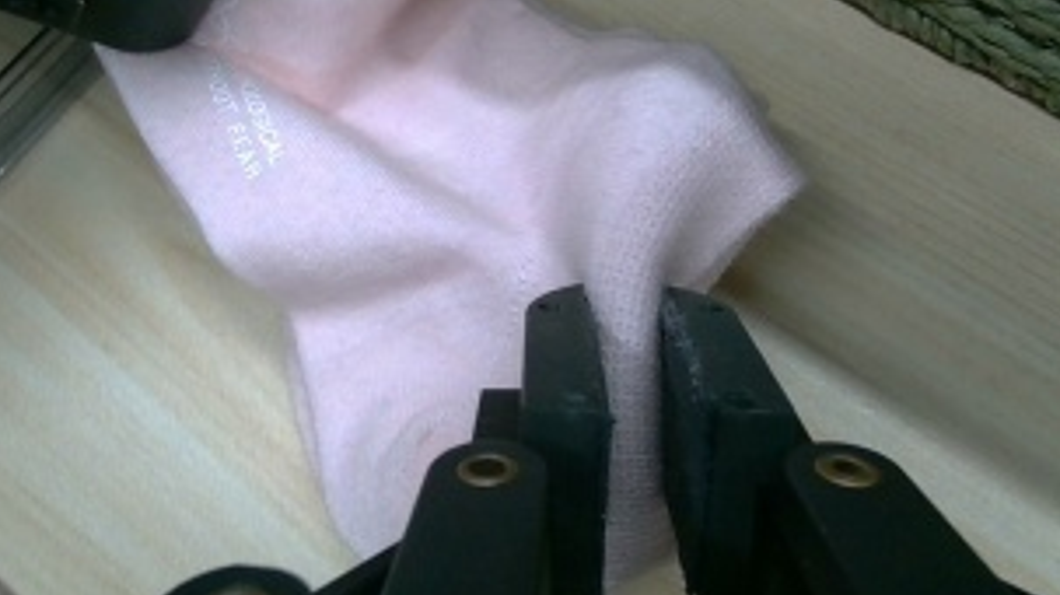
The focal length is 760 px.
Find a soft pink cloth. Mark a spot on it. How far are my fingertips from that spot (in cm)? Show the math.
Where the fingertips would meet: at (618, 362), depth ≈ 11.2 cm
Soft pink cloth: at (439, 155), depth ≈ 10.9 cm
Ahead = object depth − fingertip depth = 10.9 − 11.2 = -0.3 cm
Right of the fingertips ≈ -2.6 cm
Down from the fingertips ≈ -3.0 cm
Total distance = √(ahead² + right² + down²) = √((-0.3)² + (-2.6)² + (-3.0)²) = 4.0 cm
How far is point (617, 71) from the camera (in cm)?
9.5
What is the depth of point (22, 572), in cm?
13.7
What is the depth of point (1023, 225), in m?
0.133
